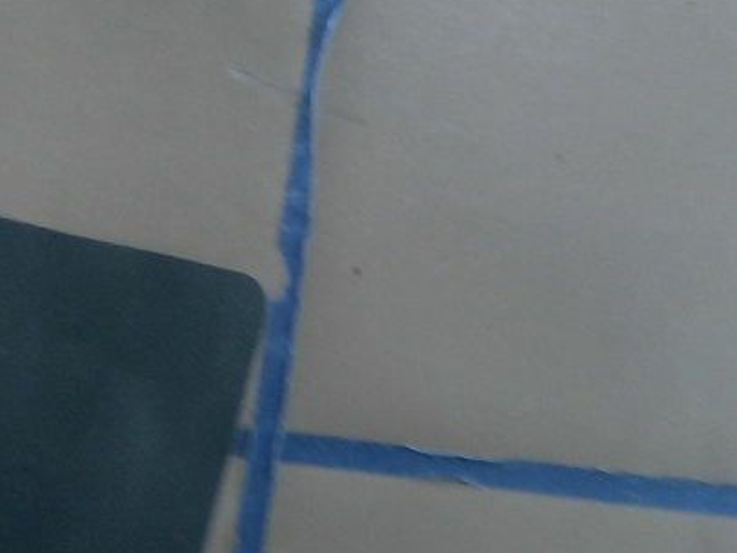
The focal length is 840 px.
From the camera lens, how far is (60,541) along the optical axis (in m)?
0.253

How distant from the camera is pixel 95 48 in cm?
27.2

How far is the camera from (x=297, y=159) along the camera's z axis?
269mm

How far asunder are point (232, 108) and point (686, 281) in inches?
6.04

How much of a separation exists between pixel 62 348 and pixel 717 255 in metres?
0.207

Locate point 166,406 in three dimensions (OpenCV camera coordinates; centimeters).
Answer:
(-6.3, 4.0, 25.8)

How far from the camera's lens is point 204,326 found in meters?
0.261

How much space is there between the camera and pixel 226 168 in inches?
10.57

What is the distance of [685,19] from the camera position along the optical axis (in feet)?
0.907

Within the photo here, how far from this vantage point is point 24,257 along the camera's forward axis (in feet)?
0.863

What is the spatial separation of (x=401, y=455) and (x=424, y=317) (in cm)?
4.3

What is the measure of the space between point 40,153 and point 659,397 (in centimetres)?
21.0

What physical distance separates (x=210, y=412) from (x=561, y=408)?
0.108 m

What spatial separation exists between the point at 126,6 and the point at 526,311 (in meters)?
0.164

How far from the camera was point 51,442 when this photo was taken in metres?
0.256

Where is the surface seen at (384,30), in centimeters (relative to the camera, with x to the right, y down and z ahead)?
(0.5, -8.0, 27.4)

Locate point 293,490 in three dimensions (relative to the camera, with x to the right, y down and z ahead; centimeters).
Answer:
(-2.3, 6.6, 25.8)

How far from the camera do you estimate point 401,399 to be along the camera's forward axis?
0.262m
